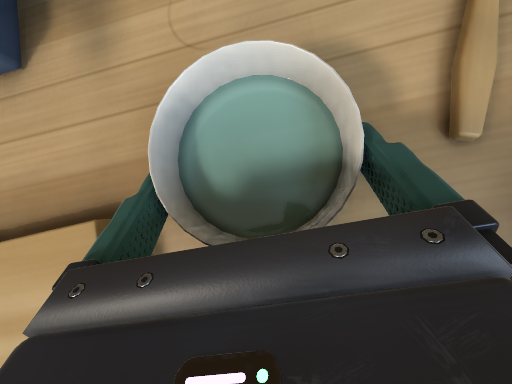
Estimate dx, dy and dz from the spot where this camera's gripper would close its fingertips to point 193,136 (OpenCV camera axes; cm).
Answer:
(-3.8, -1.4, -0.4)

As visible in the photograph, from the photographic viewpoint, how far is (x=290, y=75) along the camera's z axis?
0.450 feet

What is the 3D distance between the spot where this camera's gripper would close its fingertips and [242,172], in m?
0.02

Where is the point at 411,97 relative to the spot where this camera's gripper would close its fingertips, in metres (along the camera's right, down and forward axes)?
(0.109, -0.047, 0.022)

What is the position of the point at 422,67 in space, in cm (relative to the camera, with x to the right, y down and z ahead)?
(11.7, -8.8, 17.4)

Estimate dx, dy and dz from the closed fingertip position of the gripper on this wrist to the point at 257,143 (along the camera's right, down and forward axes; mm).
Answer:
(0, -8, -11)

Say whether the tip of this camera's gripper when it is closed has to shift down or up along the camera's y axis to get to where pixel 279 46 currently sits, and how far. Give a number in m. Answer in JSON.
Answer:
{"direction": "up", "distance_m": 0.051}

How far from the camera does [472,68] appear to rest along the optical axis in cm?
15.8

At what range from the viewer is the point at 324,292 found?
5.1 centimetres

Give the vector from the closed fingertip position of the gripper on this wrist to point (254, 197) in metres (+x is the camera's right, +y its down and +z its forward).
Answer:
(-0.001, 0.022, -0.013)

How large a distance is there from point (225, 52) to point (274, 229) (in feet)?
0.31

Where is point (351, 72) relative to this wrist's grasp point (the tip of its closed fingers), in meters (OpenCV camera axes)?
(0.070, -0.068, 0.030)

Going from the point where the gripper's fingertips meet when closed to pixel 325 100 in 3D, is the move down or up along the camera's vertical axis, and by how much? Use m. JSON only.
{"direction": "up", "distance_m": 0.030}

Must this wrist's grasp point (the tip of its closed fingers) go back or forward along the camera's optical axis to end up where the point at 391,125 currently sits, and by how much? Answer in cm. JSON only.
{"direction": "forward", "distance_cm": 2.2}

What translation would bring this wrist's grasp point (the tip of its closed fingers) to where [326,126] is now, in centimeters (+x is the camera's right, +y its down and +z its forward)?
(3.8, -1.7, -1.6)

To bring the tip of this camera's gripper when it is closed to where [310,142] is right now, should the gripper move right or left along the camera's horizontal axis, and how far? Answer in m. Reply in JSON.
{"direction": "right", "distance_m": 0.030}

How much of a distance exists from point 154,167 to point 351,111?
0.10 metres

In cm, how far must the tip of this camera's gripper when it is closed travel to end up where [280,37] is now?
11.0

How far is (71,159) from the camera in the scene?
212mm

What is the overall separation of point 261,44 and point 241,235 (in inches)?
3.88
